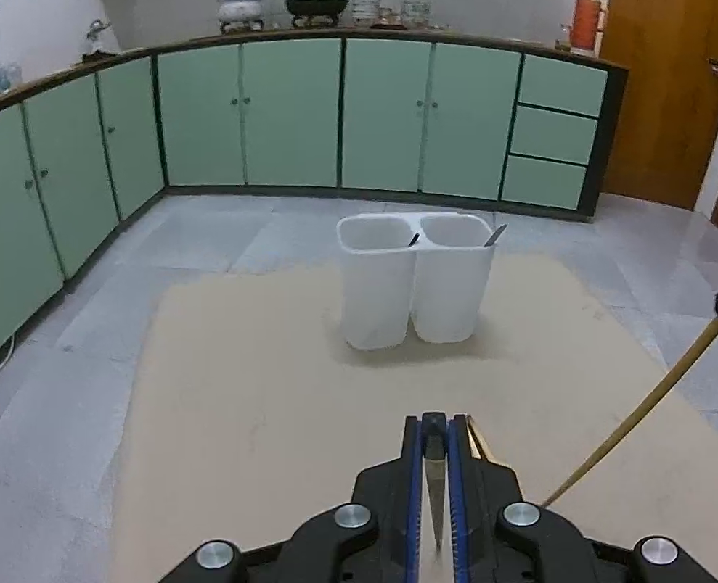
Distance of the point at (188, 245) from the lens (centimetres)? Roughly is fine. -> 172 centimetres
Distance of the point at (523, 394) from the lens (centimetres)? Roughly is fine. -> 41 centimetres
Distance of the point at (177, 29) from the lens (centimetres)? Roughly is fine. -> 214 centimetres
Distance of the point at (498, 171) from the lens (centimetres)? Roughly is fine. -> 185 centimetres
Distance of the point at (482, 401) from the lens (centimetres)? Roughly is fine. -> 40 centimetres
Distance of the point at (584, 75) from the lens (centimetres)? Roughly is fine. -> 152 centimetres
